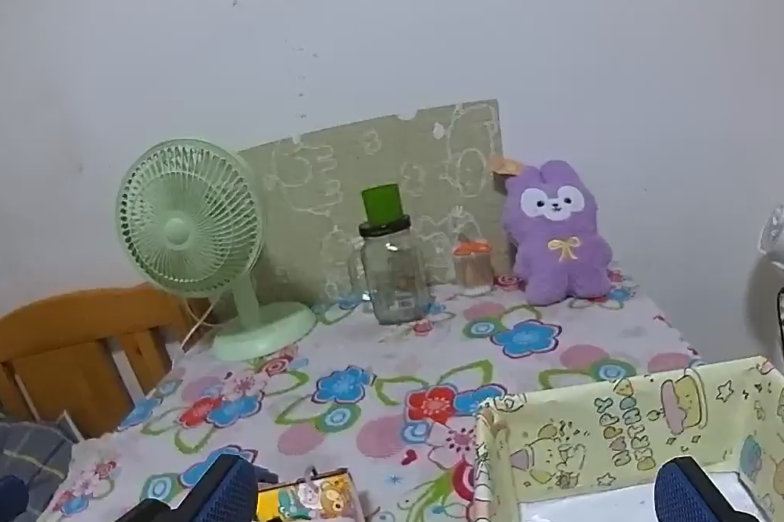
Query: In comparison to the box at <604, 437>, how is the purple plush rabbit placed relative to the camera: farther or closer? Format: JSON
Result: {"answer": "farther"}
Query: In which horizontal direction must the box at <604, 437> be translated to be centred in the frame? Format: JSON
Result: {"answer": "left"}
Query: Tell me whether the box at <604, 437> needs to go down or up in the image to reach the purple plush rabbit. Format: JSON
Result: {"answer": "up"}
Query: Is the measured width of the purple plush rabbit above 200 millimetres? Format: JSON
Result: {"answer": false}
